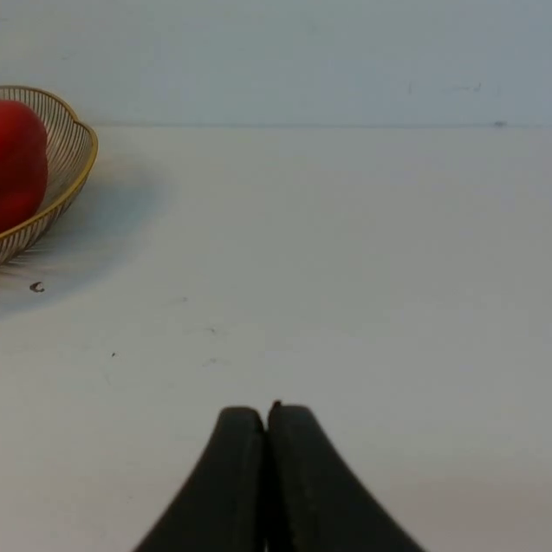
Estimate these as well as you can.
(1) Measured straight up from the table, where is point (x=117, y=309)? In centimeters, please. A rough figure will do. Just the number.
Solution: 0
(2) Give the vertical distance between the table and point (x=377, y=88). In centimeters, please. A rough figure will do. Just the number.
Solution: 3
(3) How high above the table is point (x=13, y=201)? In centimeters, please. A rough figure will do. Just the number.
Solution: 3
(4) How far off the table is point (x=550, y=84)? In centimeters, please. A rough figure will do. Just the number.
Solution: 3
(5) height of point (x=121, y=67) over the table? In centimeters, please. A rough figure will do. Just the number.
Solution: 5
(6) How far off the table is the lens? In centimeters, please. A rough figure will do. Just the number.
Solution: 23
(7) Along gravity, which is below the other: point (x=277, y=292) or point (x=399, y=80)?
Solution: point (x=277, y=292)
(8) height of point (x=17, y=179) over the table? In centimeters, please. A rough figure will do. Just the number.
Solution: 4
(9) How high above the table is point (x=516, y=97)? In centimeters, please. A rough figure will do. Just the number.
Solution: 2
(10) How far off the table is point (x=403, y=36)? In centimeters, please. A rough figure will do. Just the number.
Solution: 7
